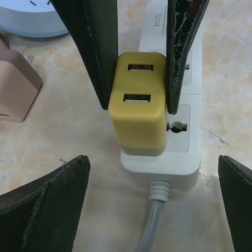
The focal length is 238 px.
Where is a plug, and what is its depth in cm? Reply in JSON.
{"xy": [137, 112], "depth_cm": 10.4}
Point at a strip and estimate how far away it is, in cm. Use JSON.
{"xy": [189, 142], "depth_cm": 14.2}
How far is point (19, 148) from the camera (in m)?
0.189
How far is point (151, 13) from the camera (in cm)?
19.9
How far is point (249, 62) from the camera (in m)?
0.203
